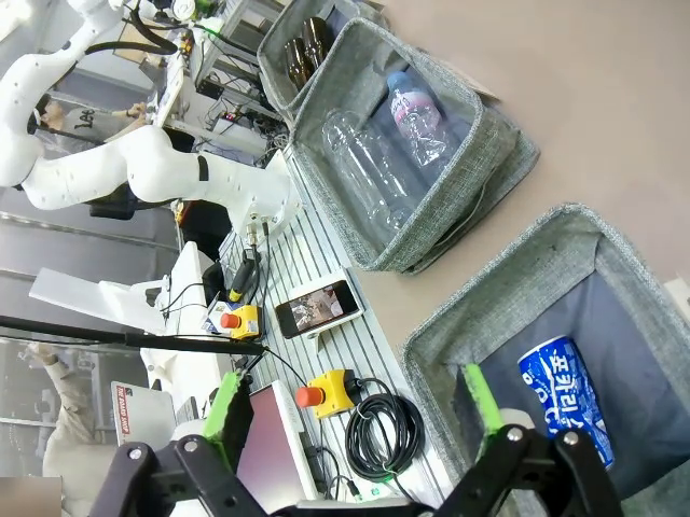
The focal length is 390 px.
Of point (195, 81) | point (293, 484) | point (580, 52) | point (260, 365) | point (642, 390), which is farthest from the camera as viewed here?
point (195, 81)

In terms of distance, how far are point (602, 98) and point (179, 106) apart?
2.314 metres

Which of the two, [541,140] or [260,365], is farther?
[260,365]

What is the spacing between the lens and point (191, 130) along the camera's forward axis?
2.085m

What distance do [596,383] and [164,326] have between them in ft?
3.105

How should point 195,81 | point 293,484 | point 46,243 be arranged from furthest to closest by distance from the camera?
1. point 46,243
2. point 195,81
3. point 293,484

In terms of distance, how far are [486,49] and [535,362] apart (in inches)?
15.36

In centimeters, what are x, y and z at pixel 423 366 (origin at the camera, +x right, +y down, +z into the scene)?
(7.6, 9.8, 36.6)

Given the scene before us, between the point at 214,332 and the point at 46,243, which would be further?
the point at 46,243

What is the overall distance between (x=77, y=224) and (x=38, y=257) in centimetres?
57.1

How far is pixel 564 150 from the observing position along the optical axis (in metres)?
0.348

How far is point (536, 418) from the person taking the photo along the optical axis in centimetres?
32.3

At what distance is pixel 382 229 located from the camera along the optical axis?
0.504 metres

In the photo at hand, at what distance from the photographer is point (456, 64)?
1.531 ft

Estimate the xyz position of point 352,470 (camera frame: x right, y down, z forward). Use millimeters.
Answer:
(13, 374, 648)

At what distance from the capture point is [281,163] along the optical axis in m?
1.001

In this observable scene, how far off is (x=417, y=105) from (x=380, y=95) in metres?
0.123

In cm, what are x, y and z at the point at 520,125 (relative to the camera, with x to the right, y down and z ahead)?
(19.7, -15.8, 38.9)

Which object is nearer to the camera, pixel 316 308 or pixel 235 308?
pixel 316 308

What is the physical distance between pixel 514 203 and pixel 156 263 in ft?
12.563

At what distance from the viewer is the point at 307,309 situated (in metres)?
0.725

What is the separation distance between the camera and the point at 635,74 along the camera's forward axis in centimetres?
28.7

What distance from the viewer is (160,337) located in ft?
2.018
